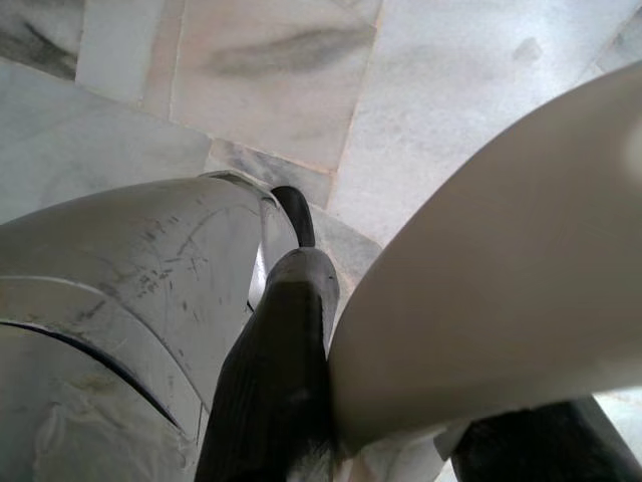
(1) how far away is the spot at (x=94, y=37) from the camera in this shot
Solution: 61.1 centimetres.
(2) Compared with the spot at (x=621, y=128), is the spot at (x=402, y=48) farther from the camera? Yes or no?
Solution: Yes.
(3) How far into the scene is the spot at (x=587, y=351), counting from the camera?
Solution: 5.6 centimetres.
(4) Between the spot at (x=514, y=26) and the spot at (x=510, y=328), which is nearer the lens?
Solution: The spot at (x=510, y=328).
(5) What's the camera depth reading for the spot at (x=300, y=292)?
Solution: 7.7 centimetres.
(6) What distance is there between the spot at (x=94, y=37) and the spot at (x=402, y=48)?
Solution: 46.5 centimetres.
